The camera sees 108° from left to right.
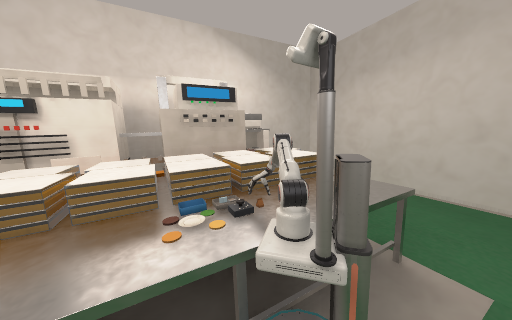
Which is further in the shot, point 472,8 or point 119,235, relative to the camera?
point 472,8

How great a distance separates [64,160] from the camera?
240.5 cm

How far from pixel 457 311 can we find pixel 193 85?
4000 millimetres

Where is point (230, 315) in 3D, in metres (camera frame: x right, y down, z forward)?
(-0.202, 1.234, 1.473)

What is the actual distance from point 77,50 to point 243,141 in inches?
139.28

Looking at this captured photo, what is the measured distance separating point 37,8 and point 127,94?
176.4cm

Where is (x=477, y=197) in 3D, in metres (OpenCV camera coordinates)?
(3.778, 0.640, 3.165)

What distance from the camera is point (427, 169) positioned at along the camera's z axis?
146.36 inches

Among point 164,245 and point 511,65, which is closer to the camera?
point 164,245

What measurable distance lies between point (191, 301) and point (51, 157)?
8.470 ft

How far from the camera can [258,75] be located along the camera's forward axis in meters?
5.28

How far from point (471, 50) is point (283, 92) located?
150.41 inches

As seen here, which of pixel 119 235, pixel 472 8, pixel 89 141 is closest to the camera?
pixel 119 235

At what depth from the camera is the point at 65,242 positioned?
1.11m

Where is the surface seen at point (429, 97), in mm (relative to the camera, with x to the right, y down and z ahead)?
(3343, -1204, 3576)

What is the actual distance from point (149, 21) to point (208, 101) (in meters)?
2.40

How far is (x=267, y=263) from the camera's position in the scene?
687 mm

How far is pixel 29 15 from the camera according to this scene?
315.9cm

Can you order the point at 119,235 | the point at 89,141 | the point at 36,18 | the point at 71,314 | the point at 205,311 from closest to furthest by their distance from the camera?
the point at 71,314 → the point at 119,235 → the point at 205,311 → the point at 89,141 → the point at 36,18

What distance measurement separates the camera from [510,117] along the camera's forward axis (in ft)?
9.15

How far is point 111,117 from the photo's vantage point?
2658 mm

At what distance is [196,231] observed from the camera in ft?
3.88

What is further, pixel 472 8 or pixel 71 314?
pixel 472 8
